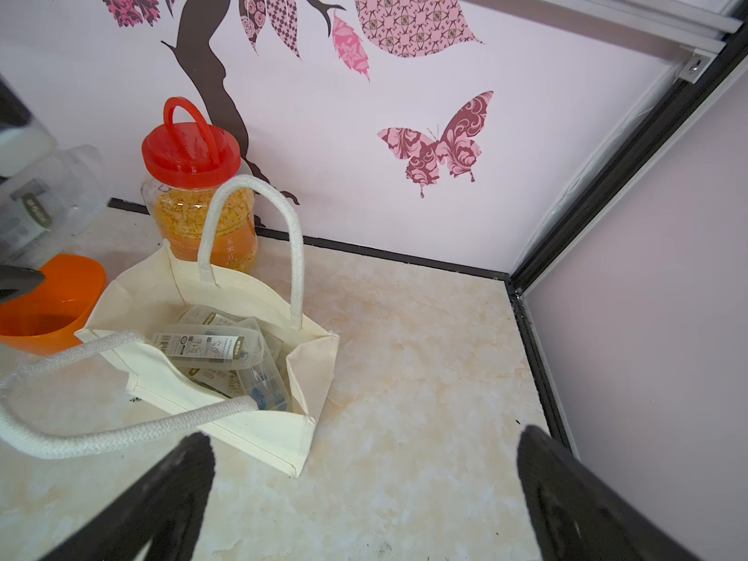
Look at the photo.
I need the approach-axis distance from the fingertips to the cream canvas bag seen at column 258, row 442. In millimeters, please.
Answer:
175
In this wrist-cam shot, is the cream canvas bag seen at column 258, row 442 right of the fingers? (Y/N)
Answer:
N
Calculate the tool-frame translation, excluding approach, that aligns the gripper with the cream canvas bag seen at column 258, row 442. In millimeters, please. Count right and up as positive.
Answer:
[-124, -235]
